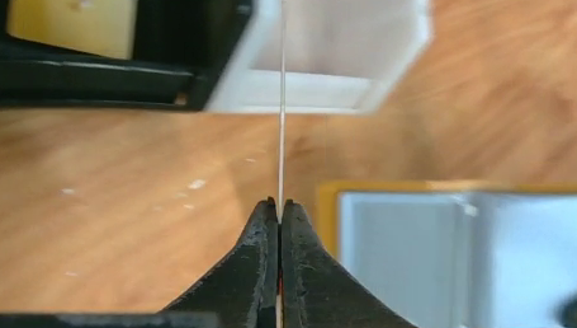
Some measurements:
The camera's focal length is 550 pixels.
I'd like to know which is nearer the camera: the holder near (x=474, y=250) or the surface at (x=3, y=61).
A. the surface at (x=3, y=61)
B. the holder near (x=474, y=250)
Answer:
A.
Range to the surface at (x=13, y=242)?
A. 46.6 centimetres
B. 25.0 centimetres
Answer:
B.
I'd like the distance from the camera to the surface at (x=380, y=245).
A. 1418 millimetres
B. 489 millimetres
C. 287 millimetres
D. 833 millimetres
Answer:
C.
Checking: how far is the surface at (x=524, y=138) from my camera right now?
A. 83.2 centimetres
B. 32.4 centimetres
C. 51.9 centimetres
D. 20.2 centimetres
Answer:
C.
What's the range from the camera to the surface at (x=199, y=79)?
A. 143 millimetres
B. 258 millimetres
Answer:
B.
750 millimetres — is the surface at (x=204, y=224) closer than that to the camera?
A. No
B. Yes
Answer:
B.
